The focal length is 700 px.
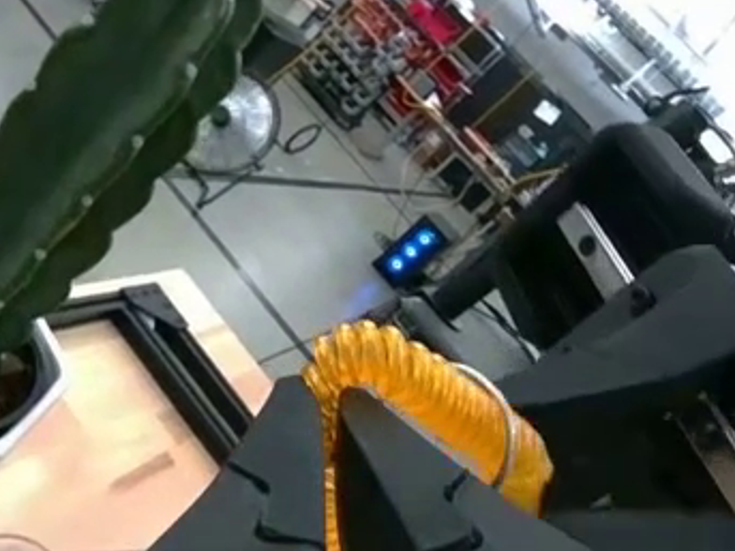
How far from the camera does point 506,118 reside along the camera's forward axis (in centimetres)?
501.7

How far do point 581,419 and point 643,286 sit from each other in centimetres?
4.1

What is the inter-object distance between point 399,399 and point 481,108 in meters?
5.14

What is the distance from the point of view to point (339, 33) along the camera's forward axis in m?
5.18

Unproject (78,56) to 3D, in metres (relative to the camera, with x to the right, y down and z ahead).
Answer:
(-0.108, -0.082, 0.248)

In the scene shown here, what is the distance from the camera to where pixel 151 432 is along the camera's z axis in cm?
58.1

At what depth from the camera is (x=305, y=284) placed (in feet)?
11.31

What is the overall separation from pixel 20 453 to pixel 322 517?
472 mm

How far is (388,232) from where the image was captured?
5.23 m

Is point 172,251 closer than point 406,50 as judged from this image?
Yes

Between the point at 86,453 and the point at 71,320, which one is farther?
the point at 71,320

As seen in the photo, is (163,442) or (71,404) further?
(163,442)

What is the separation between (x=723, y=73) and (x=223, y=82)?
4.83 meters

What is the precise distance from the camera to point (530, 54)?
4.93m

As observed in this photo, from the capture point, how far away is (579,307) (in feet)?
0.72

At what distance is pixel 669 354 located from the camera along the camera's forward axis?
15.5 cm

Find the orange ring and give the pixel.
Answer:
(326, 378)

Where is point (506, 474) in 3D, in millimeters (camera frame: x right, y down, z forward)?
(23, 34, 123)
